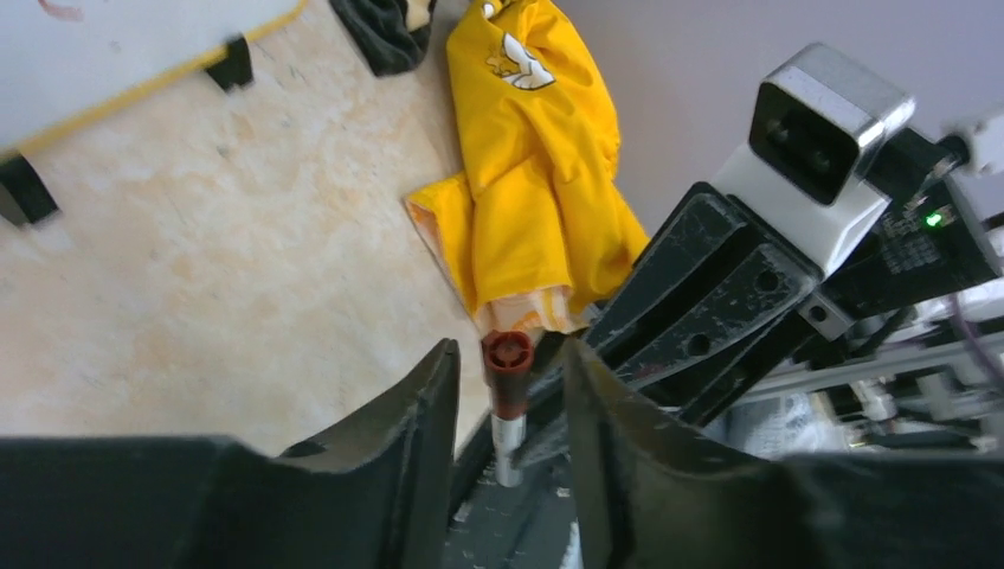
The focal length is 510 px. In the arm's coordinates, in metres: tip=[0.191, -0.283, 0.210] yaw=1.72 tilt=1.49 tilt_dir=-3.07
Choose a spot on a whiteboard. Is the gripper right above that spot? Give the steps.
Whiteboard: pixel (92, 52)
Spot straight below the gripper: (226, 468)
Gap right in the picture ≈ -0.133 m
Gap up in the picture ≈ 0.151 m
Picture right, in the arm's axes = (cos(yaw), sin(yaw)) = (cos(1.72), sin(1.72)) = (-0.149, 0.989)
Picture up, in the arm's axes = (-sin(yaw), cos(yaw)) = (-0.989, -0.149)
Move = gap right * picture right + gap up * picture up = -0.133 * (-0.149, 0.989) + 0.151 * (-0.989, -0.149) = (-0.130, -0.154) m
Goal = tip + move = (0.191, -0.283) + (-0.130, -0.154) = (0.061, -0.437) m
Distance to move = sqrt((-0.130)^2 + (-0.154)^2) = 0.202 m
Lined up (within 0.02 m)? 0.202 >= 0.02, so no
